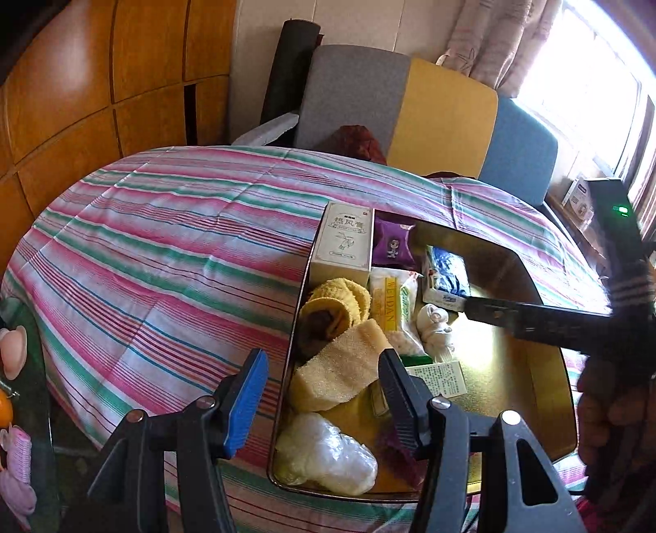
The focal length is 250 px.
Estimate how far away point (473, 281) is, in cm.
30.4
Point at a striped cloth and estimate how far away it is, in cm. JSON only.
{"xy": [167, 265], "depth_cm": 25.7}
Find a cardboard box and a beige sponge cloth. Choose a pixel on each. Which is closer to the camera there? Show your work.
Cardboard box: at (345, 238), depth: about 23.2 cm
Beige sponge cloth: at (345, 367), depth: about 14.8 cm
Comparison: 14.8 < 23.2
Closer to the camera: beige sponge cloth
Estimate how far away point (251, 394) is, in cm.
9.2
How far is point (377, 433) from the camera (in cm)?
17.2
